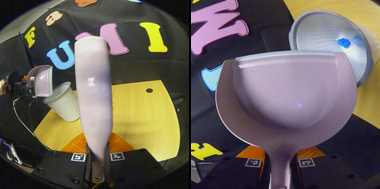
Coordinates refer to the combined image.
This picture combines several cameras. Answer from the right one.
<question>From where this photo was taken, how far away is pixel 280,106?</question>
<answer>5.3 inches</answer>
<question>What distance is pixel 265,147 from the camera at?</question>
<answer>3.7 inches</answer>
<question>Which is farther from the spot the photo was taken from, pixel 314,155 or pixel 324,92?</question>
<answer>pixel 324,92</answer>
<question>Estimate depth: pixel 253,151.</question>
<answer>3.6 inches</answer>
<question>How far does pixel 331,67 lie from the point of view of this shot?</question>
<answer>5.1 inches</answer>
